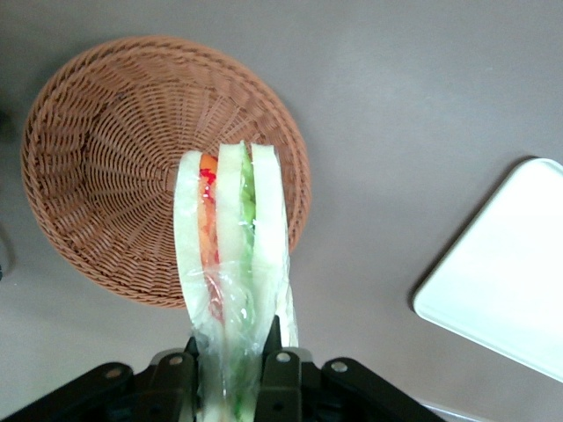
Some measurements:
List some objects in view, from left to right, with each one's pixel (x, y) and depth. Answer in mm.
brown wicker basket: [106, 138], 372 mm
white tray: [499, 287], 496 mm

